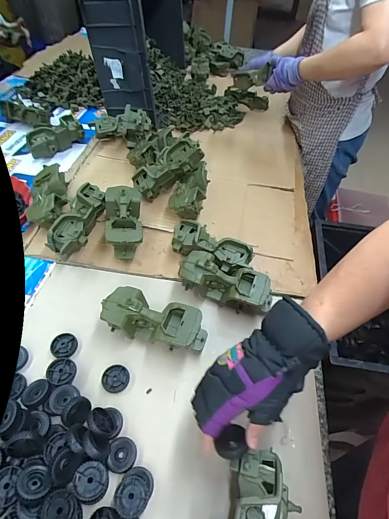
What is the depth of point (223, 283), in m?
0.571
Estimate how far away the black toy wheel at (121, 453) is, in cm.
44.6
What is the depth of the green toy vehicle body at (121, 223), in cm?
69.6
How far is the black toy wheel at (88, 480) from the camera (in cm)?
41.6
